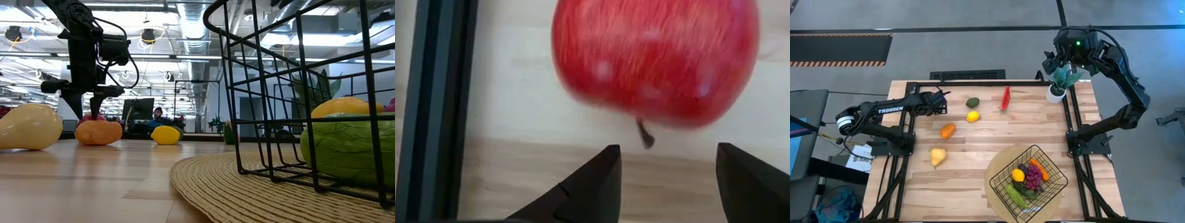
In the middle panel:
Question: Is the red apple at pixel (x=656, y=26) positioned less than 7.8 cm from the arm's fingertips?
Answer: yes

